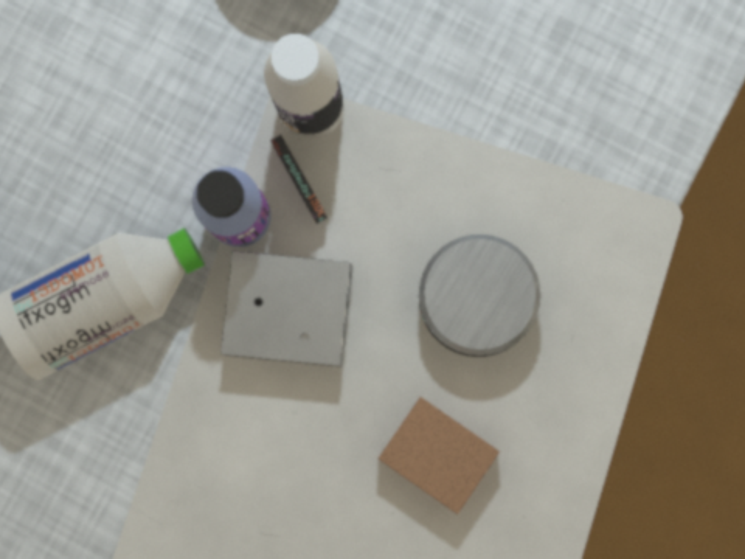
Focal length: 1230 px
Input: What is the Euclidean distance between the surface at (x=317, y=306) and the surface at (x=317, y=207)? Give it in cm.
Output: 7.1
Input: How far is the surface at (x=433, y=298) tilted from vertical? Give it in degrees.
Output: 89
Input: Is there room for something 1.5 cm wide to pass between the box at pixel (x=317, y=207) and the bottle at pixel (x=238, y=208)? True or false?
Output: true
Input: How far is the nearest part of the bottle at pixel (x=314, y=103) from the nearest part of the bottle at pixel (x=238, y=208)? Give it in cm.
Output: 4.9
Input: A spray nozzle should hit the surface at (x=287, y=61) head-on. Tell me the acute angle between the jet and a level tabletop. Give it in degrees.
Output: 90
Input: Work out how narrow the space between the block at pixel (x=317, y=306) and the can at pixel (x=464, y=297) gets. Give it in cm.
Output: 4.9
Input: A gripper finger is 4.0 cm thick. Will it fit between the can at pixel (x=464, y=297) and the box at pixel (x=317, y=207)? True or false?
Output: true
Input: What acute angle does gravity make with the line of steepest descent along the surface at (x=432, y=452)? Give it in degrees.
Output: 90
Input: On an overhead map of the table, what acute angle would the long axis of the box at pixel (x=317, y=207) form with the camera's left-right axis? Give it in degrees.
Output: 61
